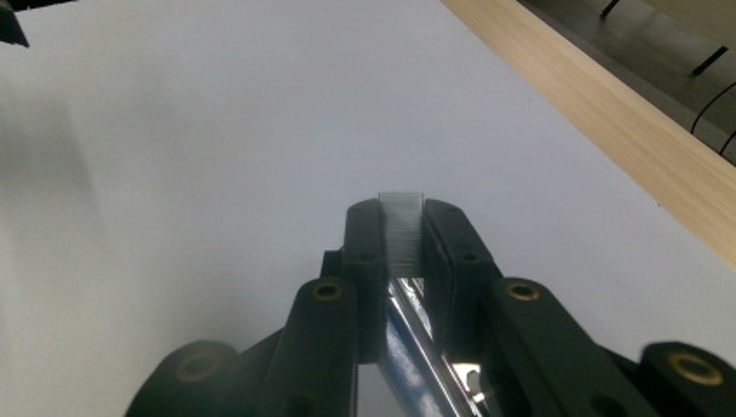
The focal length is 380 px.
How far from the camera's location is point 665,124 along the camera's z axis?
11.88 inches

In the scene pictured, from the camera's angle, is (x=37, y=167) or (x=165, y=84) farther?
(x=165, y=84)

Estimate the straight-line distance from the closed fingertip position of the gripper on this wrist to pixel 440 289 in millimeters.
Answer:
34

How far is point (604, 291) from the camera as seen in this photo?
20.4 cm

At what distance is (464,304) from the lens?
7.3 cm

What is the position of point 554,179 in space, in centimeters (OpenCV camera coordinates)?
(12.1, -1.8, 24.3)

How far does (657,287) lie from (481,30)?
26.7cm

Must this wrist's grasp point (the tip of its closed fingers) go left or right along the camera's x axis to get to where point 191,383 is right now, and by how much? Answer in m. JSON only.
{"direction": "left", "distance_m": 0.034}

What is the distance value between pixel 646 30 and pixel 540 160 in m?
1.800

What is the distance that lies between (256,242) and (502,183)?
0.156 meters

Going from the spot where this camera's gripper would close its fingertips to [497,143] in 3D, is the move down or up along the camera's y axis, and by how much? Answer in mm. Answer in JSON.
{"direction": "up", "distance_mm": 51}

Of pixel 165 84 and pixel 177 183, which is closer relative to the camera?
pixel 177 183

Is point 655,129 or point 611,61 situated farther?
point 611,61

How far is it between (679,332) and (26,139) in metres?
0.410

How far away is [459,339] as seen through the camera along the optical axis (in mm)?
74

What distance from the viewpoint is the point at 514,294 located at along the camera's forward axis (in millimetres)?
67

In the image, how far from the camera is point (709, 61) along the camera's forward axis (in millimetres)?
1362

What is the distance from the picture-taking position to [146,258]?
210 millimetres

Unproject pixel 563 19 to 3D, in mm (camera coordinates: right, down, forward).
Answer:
(831, -797, 1590)

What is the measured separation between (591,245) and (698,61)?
1.761 metres

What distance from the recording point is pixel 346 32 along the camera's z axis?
1.054ft

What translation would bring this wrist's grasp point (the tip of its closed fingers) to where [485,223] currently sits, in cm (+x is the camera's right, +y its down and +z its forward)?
(6.2, 0.3, 11.3)

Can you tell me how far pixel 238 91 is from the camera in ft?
0.923

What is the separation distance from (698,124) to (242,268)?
5.363 ft

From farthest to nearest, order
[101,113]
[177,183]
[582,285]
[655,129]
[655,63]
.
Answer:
[655,63] > [655,129] > [101,113] > [177,183] > [582,285]

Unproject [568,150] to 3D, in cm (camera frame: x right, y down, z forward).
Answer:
(13.7, -3.9, 25.6)

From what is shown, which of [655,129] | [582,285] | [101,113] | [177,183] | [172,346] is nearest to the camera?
[172,346]
